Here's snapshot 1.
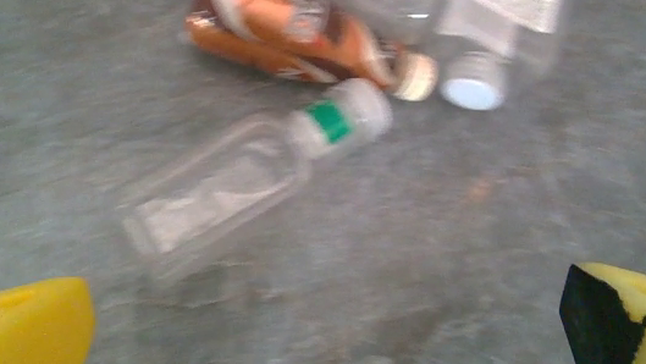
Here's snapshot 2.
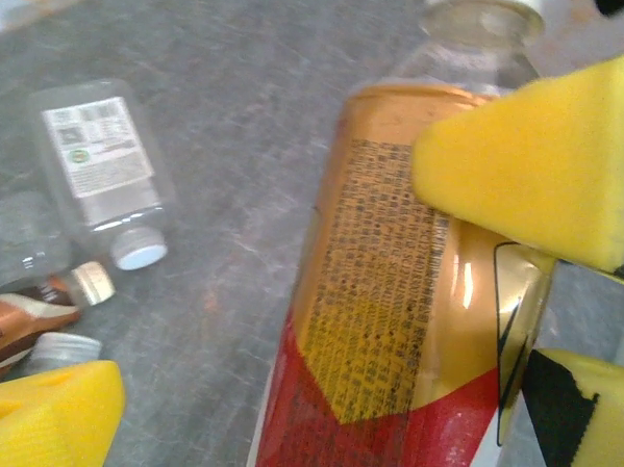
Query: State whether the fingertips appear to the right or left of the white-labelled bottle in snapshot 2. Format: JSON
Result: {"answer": "right"}
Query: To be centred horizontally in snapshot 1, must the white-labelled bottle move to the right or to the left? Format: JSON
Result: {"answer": "left"}
